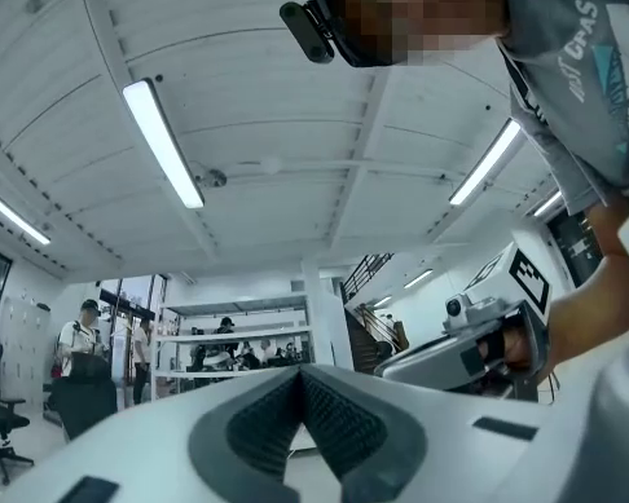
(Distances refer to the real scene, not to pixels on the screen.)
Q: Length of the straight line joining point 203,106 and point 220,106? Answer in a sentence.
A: As the crow flies, point 203,106 to point 220,106 is 14.6 centimetres.
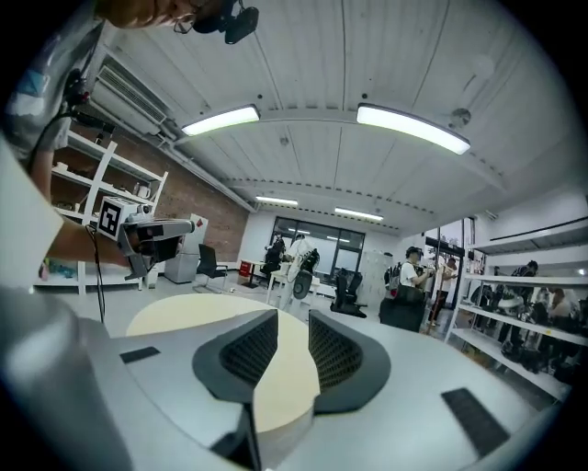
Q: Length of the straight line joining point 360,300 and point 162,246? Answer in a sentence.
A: As the crow flies, point 360,300 to point 162,246 is 523.4 centimetres.
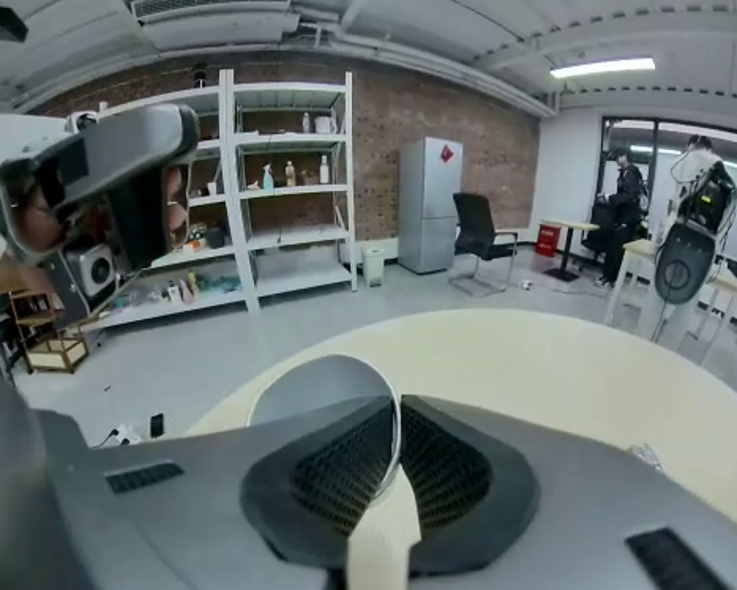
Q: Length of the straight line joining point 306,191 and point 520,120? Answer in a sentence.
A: As the crow flies, point 306,191 to point 520,120 is 411.2 centimetres.
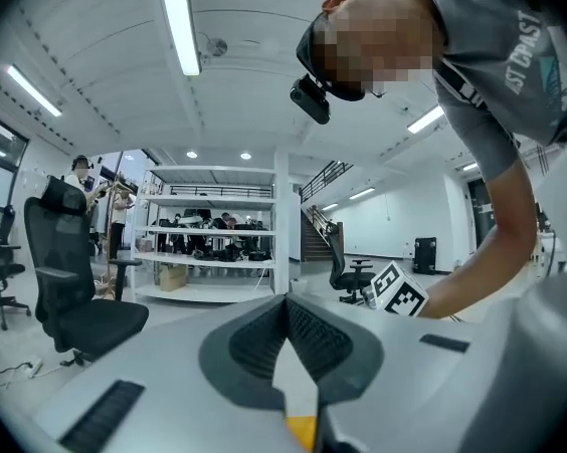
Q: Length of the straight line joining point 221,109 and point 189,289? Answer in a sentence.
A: As the crow flies, point 221,109 to point 189,289 is 308.4 centimetres.
